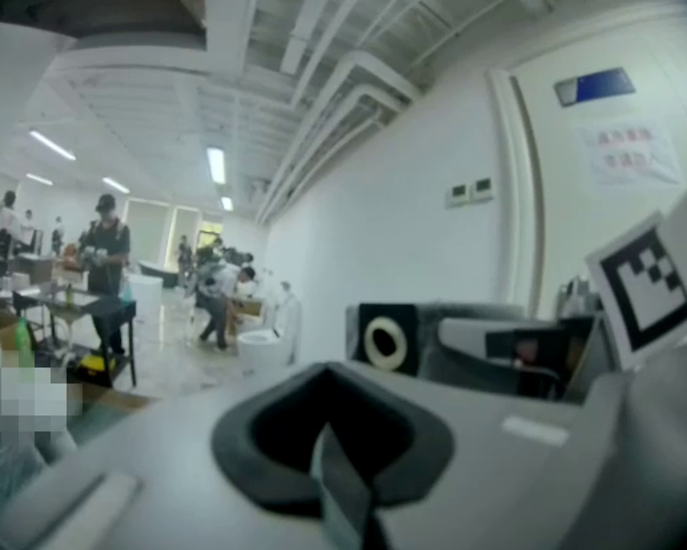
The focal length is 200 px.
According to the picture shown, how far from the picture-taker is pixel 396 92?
39.75 inches

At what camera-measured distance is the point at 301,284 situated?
2389mm

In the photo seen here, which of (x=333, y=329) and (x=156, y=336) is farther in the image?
(x=156, y=336)

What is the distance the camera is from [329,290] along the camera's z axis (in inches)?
67.77

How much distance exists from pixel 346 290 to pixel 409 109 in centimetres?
133.6

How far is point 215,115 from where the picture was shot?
1557 millimetres

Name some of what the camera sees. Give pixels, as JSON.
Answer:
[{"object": "black square collar", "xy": [385, 341]}]

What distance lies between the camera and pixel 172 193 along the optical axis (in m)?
3.368

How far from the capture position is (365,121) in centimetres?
126.2

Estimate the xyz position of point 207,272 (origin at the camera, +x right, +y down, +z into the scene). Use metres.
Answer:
(-1.679, -0.019, 2.143)

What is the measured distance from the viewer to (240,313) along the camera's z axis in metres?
2.996

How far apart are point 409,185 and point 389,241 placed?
1.097 ft

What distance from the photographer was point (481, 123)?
2.125 ft

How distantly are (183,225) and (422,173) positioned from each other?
5380 millimetres

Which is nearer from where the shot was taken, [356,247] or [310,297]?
[356,247]

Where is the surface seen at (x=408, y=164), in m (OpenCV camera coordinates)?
(0.387, -0.639, 1.055)

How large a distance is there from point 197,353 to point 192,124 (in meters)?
2.743
